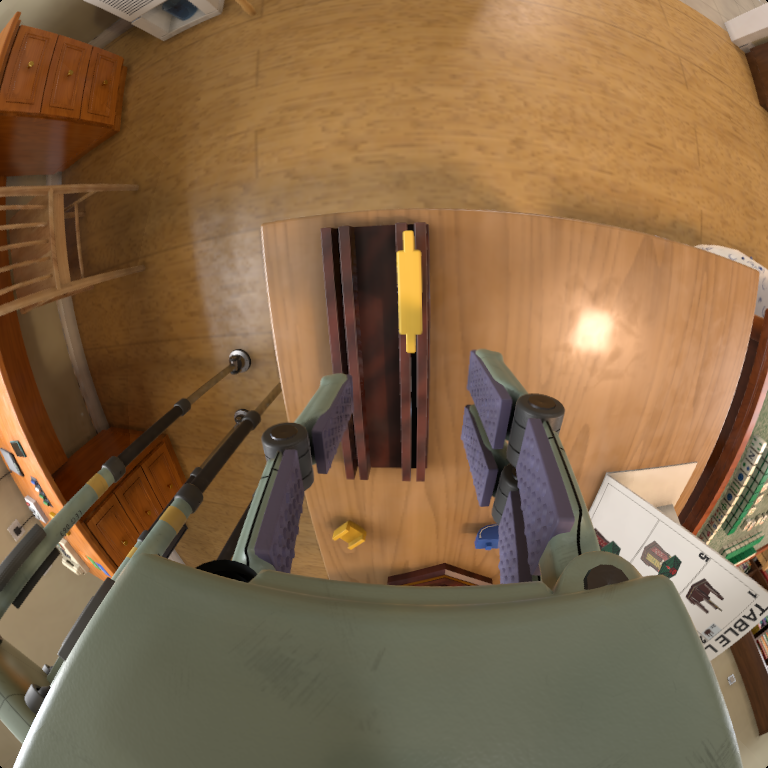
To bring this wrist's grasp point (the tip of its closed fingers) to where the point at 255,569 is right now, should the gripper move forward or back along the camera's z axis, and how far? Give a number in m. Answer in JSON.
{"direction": "back", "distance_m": 0.073}

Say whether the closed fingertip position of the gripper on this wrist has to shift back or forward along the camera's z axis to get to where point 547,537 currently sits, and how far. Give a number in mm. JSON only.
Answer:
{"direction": "back", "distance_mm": 79}

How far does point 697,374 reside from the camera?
273 mm

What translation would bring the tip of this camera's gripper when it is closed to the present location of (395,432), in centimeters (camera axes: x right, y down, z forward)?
(0.2, 3.8, 20.5)

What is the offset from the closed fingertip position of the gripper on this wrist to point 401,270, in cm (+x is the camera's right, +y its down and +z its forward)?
(-0.1, -6.8, 2.6)

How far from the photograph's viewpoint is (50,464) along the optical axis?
994 mm

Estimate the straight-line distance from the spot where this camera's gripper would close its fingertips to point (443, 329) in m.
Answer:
0.179

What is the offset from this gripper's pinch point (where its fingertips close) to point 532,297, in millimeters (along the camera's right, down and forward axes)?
(126, -91, 140)

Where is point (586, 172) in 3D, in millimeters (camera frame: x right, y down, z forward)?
(694, -725, 800)

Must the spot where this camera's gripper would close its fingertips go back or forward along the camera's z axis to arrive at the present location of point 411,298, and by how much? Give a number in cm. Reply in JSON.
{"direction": "forward", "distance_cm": 3.1}

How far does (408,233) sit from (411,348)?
0.060 metres

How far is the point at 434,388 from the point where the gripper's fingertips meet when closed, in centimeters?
19.1

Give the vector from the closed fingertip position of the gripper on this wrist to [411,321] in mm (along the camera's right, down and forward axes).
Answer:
(4, -44, 36)

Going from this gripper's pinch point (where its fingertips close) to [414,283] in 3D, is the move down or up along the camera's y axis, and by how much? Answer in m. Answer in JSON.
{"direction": "up", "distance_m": 0.062}

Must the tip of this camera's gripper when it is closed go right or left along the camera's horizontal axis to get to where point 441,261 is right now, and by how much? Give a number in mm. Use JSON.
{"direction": "right", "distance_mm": 40}

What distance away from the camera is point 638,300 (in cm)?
25.4

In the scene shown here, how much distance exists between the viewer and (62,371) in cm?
115.4

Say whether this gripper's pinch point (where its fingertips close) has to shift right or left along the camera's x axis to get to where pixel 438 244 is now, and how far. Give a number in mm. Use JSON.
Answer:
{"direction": "right", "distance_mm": 37}
